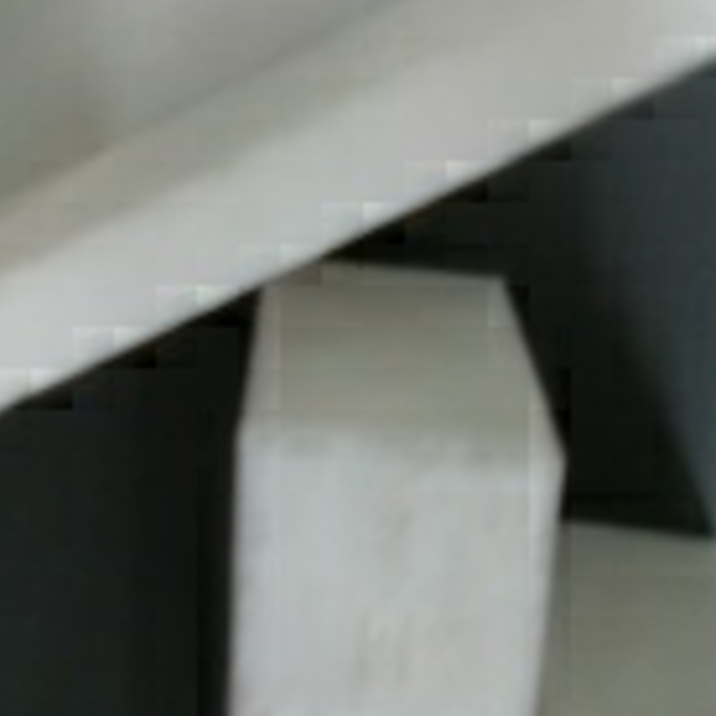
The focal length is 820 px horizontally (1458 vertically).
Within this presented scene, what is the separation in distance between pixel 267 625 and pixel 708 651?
0.176ft

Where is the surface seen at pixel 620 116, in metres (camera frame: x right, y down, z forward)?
(0.033, -0.017, 0.105)

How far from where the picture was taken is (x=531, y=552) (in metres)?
0.083

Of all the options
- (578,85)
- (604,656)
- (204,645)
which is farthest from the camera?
(204,645)

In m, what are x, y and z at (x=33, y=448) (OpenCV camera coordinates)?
(-0.045, 0.007, 0.111)

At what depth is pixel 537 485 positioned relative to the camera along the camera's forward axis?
3.22 inches

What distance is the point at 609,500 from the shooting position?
116 mm

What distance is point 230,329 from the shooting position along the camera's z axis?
0.357 ft

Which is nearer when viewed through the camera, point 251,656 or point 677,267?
point 251,656

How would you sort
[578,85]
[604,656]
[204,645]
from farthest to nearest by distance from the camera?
1. [204,645]
2. [604,656]
3. [578,85]

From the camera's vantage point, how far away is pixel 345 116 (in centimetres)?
7.3

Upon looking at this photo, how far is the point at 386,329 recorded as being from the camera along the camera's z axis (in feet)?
0.313

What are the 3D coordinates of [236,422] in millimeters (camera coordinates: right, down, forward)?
(-17, 5, 112)

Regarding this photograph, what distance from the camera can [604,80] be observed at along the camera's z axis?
0.236ft

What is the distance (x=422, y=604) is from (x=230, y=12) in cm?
4.5

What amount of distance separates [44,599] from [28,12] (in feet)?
0.154

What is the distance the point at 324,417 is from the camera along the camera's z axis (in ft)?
0.269

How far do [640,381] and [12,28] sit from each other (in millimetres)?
84

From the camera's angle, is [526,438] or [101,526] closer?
[526,438]

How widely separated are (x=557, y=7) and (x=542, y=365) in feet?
0.147

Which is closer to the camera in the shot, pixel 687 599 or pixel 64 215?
pixel 64 215

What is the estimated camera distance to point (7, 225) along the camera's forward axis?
0.090 m
